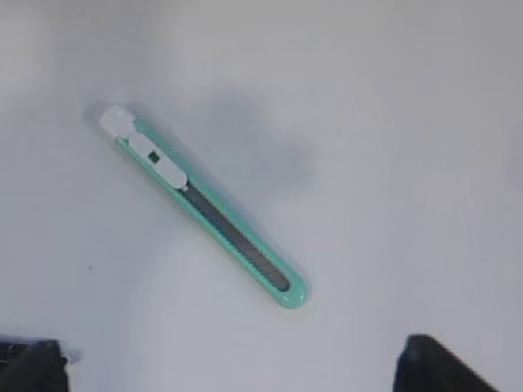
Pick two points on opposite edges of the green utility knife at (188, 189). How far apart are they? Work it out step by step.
True span ≈ 12.9 cm
Endpoints: (107, 108), (302, 304)
Span in the image = √((302 - 107)² + (304 - 108)²) = 276 px
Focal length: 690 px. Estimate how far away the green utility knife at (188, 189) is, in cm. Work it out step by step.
Distance = focal length · true span / span in the image = 690 · 12.9 / 276 = 32.2 cm
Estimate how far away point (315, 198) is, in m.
0.335
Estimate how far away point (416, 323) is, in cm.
33.0
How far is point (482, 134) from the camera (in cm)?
34.2
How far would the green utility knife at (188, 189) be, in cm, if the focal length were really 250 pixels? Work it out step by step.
Distance = focal length · true span / span in the image = 250 · 12.9 / 276 = 11.7 cm
